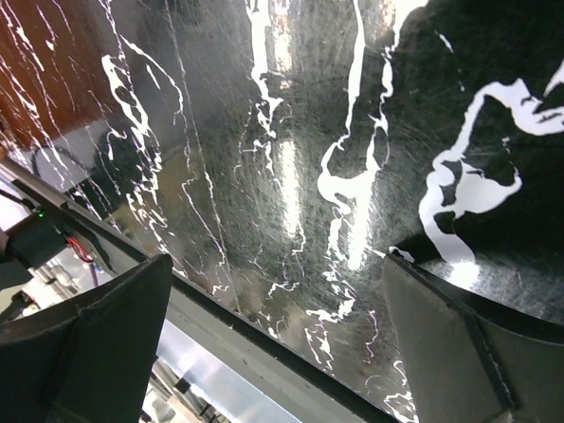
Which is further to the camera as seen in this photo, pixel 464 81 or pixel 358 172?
pixel 358 172

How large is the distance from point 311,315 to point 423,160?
14.0cm

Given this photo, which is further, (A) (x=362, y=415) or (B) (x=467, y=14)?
(A) (x=362, y=415)

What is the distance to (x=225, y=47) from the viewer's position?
0.432 ft

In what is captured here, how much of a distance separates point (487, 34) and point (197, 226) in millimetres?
198

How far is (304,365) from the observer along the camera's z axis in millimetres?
307

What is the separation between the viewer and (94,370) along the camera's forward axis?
8.8 centimetres

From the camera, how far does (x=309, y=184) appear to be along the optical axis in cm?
15.0

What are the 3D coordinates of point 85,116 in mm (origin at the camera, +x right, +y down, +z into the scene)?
(-130, -63, 243)

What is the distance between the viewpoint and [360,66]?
0.10 meters

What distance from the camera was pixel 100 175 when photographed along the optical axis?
29.8 cm

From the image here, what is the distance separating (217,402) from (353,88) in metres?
0.72

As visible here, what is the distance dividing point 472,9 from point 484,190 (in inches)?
1.91

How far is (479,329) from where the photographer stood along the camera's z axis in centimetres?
8.0

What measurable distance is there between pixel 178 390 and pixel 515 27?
0.89 m

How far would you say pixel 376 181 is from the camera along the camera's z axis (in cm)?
12.8

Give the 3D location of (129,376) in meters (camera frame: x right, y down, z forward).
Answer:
(-0.045, 0.048, 0.107)

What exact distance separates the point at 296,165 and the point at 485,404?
0.326ft

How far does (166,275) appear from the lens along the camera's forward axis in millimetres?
142

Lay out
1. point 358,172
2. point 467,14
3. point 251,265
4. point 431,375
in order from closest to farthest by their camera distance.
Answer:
point 467,14 < point 431,375 < point 358,172 < point 251,265

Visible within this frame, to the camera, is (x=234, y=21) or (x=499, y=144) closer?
(x=499, y=144)

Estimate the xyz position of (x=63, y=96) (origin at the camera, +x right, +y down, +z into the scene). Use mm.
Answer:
(-145, -76, 244)

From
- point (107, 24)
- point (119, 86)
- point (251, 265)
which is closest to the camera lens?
point (107, 24)
